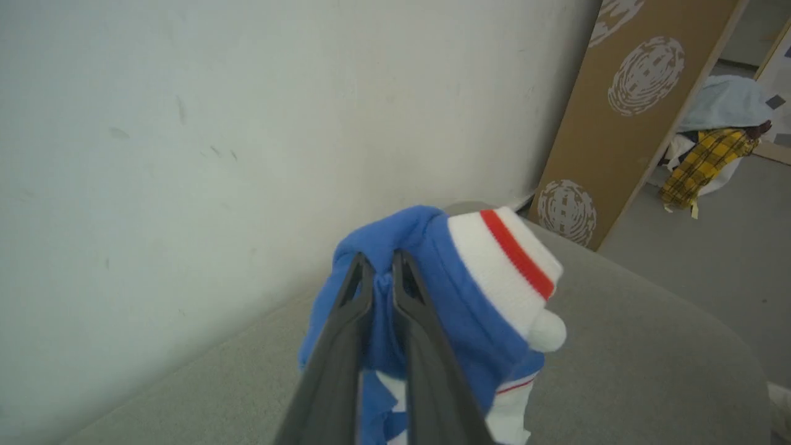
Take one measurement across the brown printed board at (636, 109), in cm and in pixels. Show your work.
Actual size ~ 25.7 cm
Opposite edges: (577, 77), (672, 129)
Size in pixels = sqrt((672 - 577)**2 + (129 - 77)**2) = 108 px
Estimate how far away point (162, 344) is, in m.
0.444
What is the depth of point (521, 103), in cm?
75.4
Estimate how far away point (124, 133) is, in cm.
30.2
